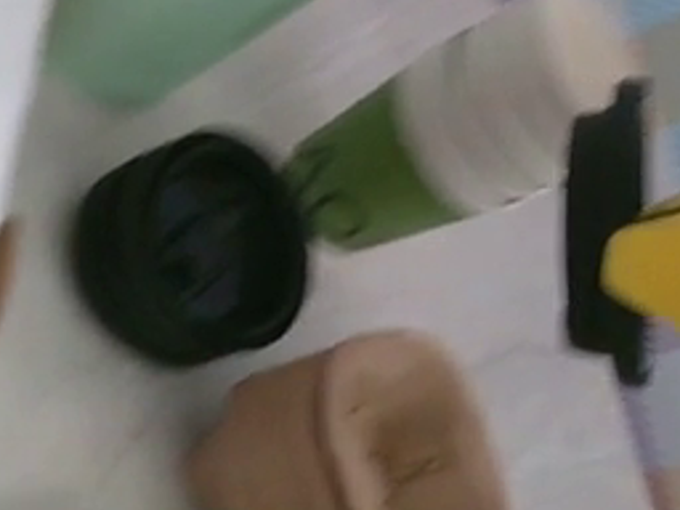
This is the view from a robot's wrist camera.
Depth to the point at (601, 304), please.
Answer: The point at (601, 304) sits about 0.264 metres away.
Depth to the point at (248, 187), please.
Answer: It's about 0.436 metres away.
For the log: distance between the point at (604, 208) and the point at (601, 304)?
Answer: My estimate is 0.025 metres.
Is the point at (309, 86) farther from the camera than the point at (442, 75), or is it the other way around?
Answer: It's the point at (309, 86).
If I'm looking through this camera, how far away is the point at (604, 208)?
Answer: It's 0.259 metres away.
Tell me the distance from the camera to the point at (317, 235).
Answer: It's roughly 0.538 metres from the lens.
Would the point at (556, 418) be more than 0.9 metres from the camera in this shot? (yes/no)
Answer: No.
